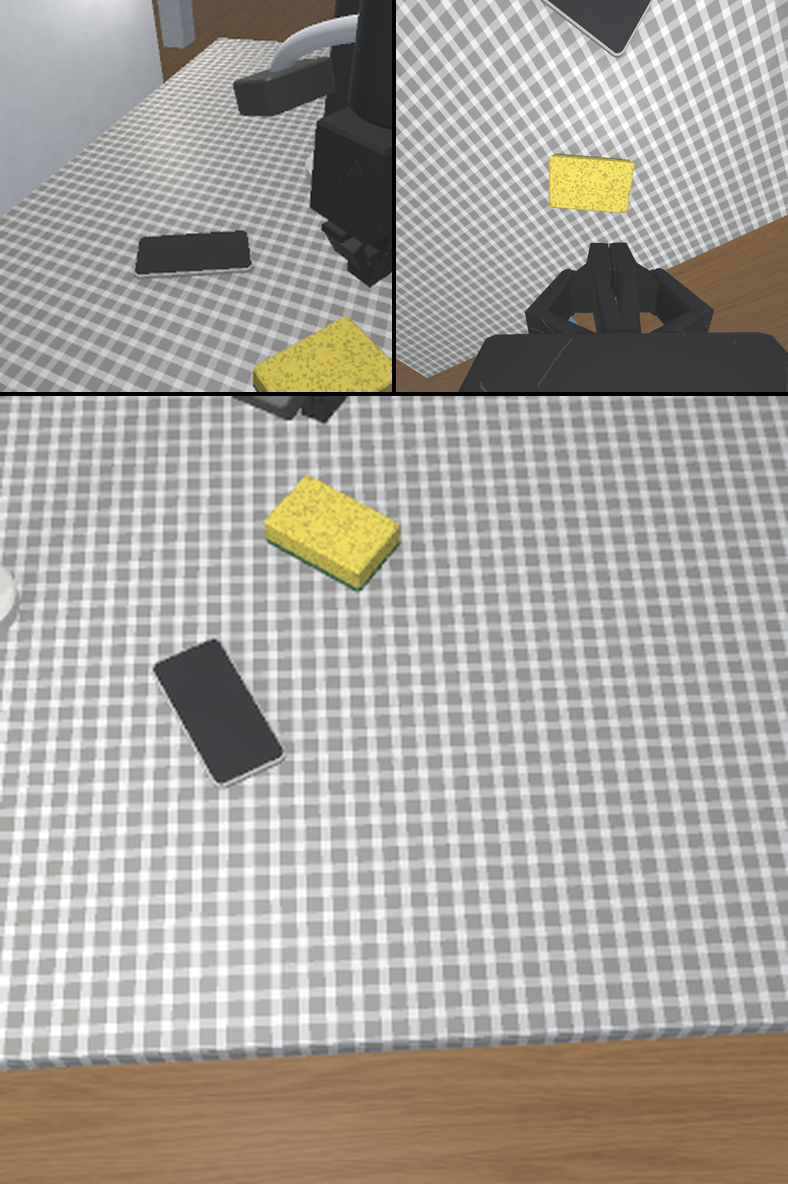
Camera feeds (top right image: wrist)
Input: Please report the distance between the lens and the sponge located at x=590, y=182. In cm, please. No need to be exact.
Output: It's about 23cm away.
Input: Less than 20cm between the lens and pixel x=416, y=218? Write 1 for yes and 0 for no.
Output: 0
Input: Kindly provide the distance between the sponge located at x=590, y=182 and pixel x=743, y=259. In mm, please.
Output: Just about 1485mm.
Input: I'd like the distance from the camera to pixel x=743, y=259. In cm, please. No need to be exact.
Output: Depth: 120cm.
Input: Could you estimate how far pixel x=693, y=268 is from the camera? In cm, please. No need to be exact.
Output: Around 123cm.
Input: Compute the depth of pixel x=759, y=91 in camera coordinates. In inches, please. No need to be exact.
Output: Close to 9in.
